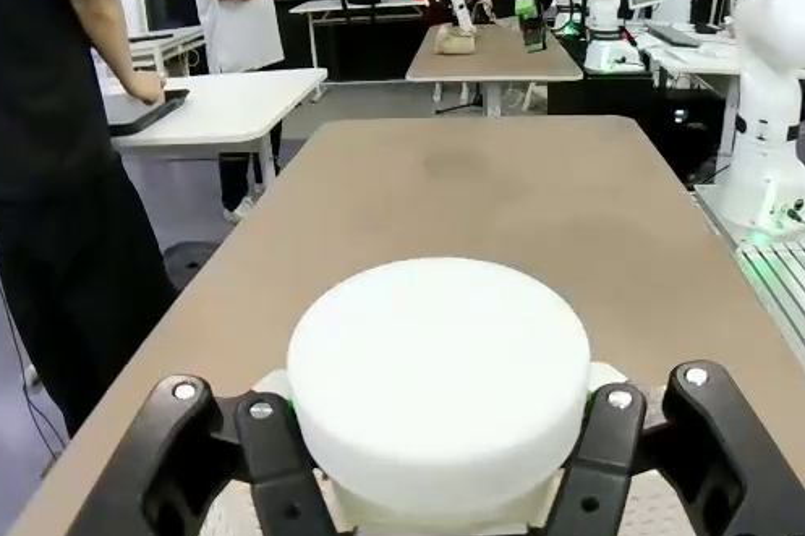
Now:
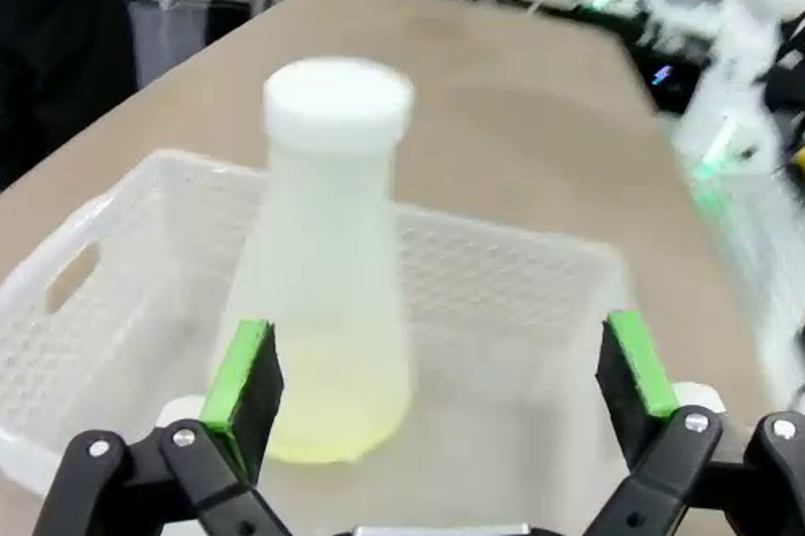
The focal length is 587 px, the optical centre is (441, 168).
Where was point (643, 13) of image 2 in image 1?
[649, 66]
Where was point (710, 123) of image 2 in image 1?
[752, 191]
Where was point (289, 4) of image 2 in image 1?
[299, 162]
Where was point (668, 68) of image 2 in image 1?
[684, 112]
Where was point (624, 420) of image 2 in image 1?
on the gripper
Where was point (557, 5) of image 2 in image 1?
[564, 80]
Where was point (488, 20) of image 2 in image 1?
[505, 135]
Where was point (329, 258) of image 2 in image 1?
out of view
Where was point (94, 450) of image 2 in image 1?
on the gripper
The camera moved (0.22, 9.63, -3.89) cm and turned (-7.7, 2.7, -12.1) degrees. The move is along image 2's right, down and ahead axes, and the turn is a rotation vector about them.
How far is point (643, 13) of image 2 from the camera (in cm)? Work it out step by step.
Same point in image 1: (649, 66)
Lens distortion: too large to triangulate
Depth by eye ≈ 192.3 cm
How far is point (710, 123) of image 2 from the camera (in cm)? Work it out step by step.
Same point in image 1: (752, 191)
Lens distortion: too large to triangulate
Depth by eye ≈ 94.4 cm
